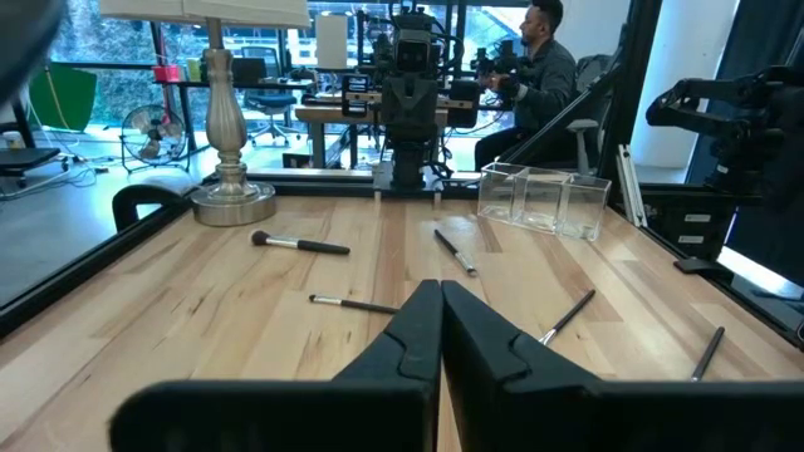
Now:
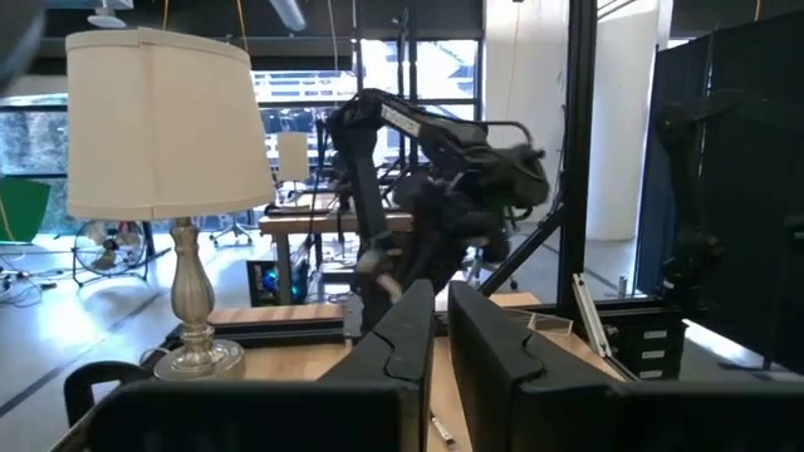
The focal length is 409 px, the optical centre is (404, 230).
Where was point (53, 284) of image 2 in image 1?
[105, 169]
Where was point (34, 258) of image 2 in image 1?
[87, 145]
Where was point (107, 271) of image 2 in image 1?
[153, 161]
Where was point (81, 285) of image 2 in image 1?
[130, 172]
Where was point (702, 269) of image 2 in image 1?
[766, 150]
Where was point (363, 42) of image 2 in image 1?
out of view
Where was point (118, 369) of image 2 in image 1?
[160, 193]
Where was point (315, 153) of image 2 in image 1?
[355, 42]
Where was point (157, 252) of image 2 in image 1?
[198, 148]
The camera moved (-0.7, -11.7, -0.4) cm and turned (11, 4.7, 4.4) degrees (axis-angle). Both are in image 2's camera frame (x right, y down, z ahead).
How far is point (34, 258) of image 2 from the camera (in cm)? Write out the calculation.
In image 1: (87, 145)
Lens distortion: small
Without the rotation = (87, 145) rotated by (-11, -4.7, -4.4) degrees = (32, 249)
Parallax in y = 249 - 258 = -9 px, too small to triangulate
Estimated depth ≈ 405.7 cm
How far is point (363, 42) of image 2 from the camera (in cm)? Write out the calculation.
In image 1: out of view, so can't triangulate
Estimated depth ≈ 371.1 cm
